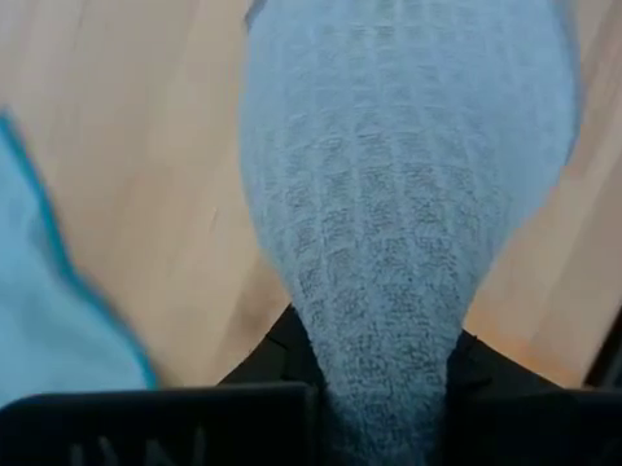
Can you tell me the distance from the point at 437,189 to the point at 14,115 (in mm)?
295

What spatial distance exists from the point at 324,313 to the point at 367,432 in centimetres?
2.1

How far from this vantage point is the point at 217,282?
0.28m

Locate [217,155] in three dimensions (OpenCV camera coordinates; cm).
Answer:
(-6.0, -5.0, 27.1)

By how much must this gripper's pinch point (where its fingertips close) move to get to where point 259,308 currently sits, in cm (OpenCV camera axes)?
(-4.5, 3.0, 16.7)

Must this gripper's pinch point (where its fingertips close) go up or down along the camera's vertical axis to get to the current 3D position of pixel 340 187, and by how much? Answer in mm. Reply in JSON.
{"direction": "up", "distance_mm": 29}

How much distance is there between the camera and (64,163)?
271 mm

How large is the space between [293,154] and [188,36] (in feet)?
0.74

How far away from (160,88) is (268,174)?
0.715 ft

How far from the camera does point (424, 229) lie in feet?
0.25

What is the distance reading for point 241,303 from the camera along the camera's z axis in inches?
10.87

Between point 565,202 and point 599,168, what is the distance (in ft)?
0.10

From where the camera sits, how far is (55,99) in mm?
269

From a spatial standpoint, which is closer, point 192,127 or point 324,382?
point 324,382

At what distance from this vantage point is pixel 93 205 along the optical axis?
0.895ft

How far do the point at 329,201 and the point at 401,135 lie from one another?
0.02 meters

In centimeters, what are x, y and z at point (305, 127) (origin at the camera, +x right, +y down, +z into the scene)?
(-0.1, -2.1, 8.4)

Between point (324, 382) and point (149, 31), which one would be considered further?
point (149, 31)

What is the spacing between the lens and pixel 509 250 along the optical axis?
0.904 feet

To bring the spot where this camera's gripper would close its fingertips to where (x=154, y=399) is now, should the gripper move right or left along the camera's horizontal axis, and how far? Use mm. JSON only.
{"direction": "left", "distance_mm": 25}

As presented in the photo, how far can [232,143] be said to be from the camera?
0.887 feet

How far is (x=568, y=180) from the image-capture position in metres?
0.27

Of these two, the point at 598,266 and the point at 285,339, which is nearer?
the point at 285,339

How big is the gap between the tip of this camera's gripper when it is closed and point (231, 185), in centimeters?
18.1

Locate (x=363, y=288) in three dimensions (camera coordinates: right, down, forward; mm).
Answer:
(9, 10, 73)
